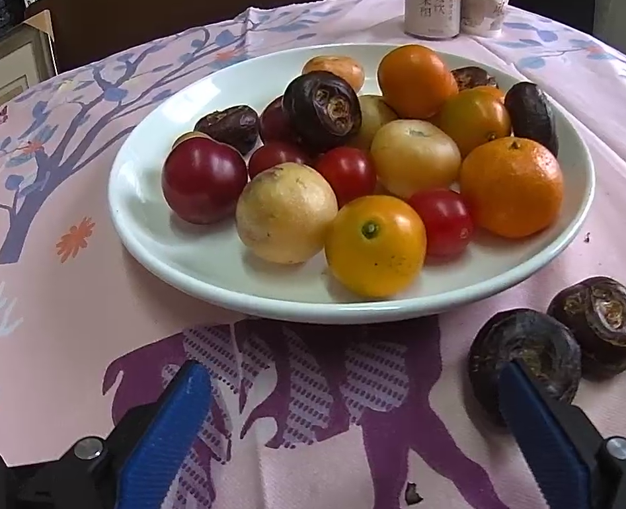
farther of the spot at (345, 491) and the white plate @ (149, 220) = white plate @ (149, 220)
est. distance the white plate @ (149, 220) to the spot at (373, 341) (meters) = 0.12
the spot at (478, 352) vs the spot at (307, 156) closest = spot at (478, 352)
camera-to-spot at (267, 309) distance (meters) = 0.12
depth of the spot at (570, 490) (meters) = 0.06
the spot at (373, 341) range from camera (meters) = 0.15
